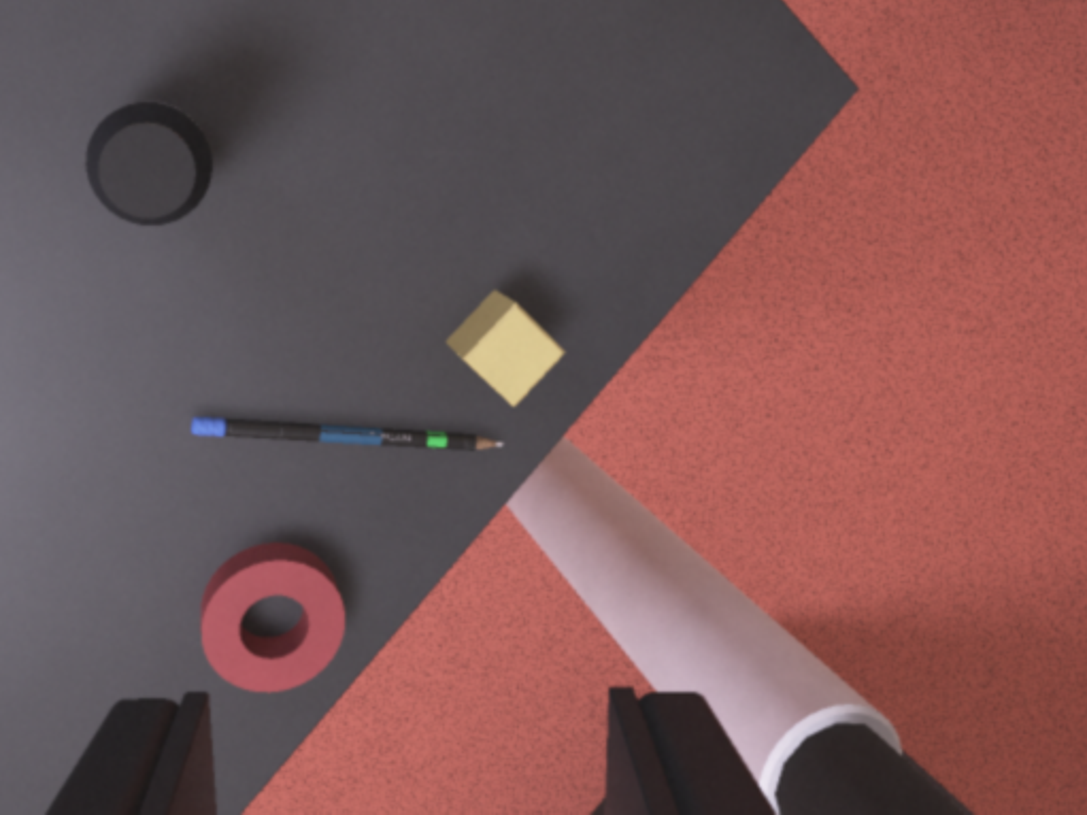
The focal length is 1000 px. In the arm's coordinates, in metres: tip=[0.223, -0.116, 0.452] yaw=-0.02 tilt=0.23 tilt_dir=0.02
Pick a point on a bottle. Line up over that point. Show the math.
Bottle: pixel (149, 162)
Going straight down, the gripper lands at: (229, 248)
Error right in the image ≈ -0.028 m
Error up in the image ≈ 0.045 m
Image right, in the arm's axes = (cos(yaw), sin(yaw)) = (cos(-0.02), sin(-0.02)) = (1.000, -0.020)
Image up, in the arm's axes = (-sin(yaw), cos(yaw)) = (0.020, 1.000)
Move = error right × image right + error up × image up = -0.028 × (1.000, -0.020) + 0.045 × (0.020, 1.000) = (-0.027, 0.046) m
Goal = tip + move = (0.223, -0.116) + (-0.027, 0.046) = (0.196, -0.070) m
Length of the move = √((-0.027)² + 0.046²) = 0.053 m
Lined up to begin with (within 0.02 m)? 0.053 ≥ 0.02, so no
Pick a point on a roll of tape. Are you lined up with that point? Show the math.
Roll of tape: pixel (286, 650)
Going straight down, the gripper lands at: (229, 248)
Error right in the image ≈ 0.016 m
Error up in the image ≈ -0.188 m
Image right, in the arm's axes = (cos(yaw), sin(yaw)) = (cos(-0.02), sin(-0.02)) = (1.000, -0.020)
Image up, in the arm's axes = (-sin(yaw), cos(yaw)) = (0.020, 1.000)
Move = error right × image right + error up × image up = 0.016 × (1.000, -0.020) + (-0.188) × (0.020, 1.000) = (0.012, -0.188) m
Goal = tip + move = (0.223, -0.116) + (0.012, -0.188) = (0.235, -0.304) m
Length of the move = √(0.012² + (-0.188)²) = 0.188 m
Lined up (within 0.02 m)? 0.188 ≥ 0.02, so no
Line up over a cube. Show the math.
Cube: pixel (505, 347)
Going straight down, the gripper lands at: (229, 248)
Error right in the image ≈ 0.116 m
Error up in the image ≈ -0.044 m
Image right, in the arm's axes = (cos(yaw), sin(yaw)) = (cos(-0.02), sin(-0.02)) = (1.000, -0.020)
Image up, in the arm's axes = (-sin(yaw), cos(yaw)) = (0.020, 1.000)
Move = error right × image right + error up × image up = 0.116 × (1.000, -0.020) + (-0.044) × (0.020, 1.000) = (0.115, -0.046) m
Goal = tip + move = (0.223, -0.116) + (0.115, -0.046) = (0.338, -0.162) m
Length of the move = √(0.115² + (-0.046)²) = 0.124 m
Lined up to begin with (within 0.02 m)? 0.124 ≥ 0.02, so no
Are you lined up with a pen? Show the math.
Pen: pixel (339, 435)
Going straight down, the gripper lands at: (229, 248)
Error right in the image ≈ 0.045 m
Error up in the image ≈ -0.087 m
Image right, in the arm's axes = (cos(yaw), sin(yaw)) = (cos(-0.02), sin(-0.02)) = (1.000, -0.020)
Image up, in the arm's axes = (-sin(yaw), cos(yaw)) = (0.020, 1.000)
Move = error right × image right + error up × image up = 0.045 × (1.000, -0.020) + (-0.087) × (0.020, 1.000) = (0.043, -0.088) m
Goal = tip + move = (0.223, -0.116) + (0.043, -0.088) = (0.266, -0.204) m
Length of the move = √(0.043² + (-0.088)²) = 0.098 m
Lined up (within 0.02 m)? 0.098 ≥ 0.02, so no
